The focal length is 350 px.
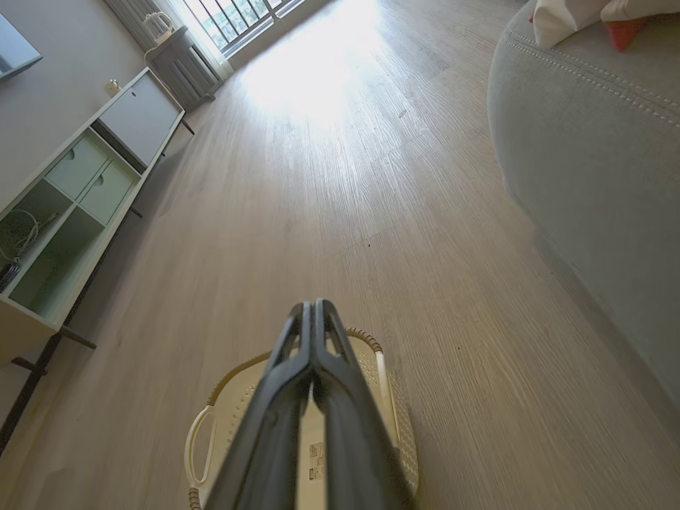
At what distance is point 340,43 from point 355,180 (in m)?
1.396

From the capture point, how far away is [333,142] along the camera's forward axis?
1.227 m

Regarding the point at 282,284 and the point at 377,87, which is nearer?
the point at 282,284

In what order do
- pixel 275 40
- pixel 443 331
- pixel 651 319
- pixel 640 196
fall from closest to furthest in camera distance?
pixel 640 196 → pixel 651 319 → pixel 443 331 → pixel 275 40

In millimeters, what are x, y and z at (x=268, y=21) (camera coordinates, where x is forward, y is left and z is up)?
(3207, 671, 2211)

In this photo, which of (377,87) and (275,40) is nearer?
(377,87)

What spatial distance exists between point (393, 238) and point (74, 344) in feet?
4.470

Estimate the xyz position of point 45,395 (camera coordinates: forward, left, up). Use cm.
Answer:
(117.4, 108.3, -52.1)

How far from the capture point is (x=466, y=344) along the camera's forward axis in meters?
0.555

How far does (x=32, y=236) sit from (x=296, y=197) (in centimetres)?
108.4

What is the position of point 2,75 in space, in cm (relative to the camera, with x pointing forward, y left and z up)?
(160.5, 175.5, 94.0)

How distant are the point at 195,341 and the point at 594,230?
2.910 ft

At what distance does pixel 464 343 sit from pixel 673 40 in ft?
1.403

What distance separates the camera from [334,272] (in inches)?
31.69

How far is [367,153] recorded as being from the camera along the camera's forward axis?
1063 mm

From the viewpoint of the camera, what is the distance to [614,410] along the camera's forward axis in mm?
420

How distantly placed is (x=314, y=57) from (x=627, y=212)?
7.218 feet

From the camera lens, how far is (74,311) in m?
1.517

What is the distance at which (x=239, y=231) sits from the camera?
1.177m

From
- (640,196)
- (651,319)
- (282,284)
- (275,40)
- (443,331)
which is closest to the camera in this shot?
(640,196)

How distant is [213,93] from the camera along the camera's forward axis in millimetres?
3127

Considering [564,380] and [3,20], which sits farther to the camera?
[3,20]

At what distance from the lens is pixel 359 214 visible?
0.893m
